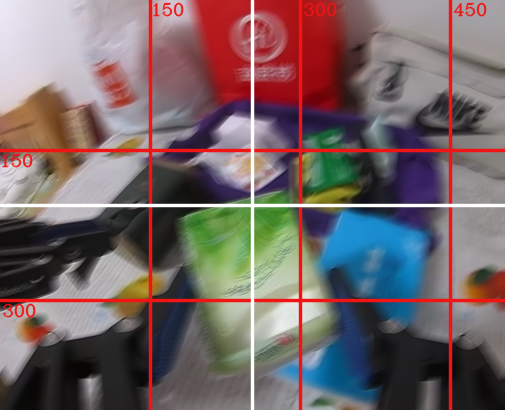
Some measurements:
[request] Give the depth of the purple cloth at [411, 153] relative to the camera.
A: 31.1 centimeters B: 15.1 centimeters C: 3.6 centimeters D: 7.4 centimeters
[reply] A
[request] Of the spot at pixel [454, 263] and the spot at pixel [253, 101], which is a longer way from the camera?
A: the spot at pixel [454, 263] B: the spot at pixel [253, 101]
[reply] B
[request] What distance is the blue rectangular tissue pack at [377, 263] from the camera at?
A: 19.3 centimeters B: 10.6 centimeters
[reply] A
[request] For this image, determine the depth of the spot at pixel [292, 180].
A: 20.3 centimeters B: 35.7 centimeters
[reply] B
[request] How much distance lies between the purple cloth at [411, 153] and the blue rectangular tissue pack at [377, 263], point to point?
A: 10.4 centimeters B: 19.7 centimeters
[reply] B
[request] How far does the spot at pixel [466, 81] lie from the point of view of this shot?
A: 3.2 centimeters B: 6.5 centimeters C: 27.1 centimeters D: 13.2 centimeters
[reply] C
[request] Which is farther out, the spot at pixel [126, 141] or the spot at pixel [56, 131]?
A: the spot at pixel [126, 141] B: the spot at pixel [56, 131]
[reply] B
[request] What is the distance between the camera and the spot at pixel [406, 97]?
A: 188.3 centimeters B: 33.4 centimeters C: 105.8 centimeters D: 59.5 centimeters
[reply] B
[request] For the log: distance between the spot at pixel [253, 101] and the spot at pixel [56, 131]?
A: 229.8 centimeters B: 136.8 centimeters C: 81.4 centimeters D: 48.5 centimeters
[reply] C
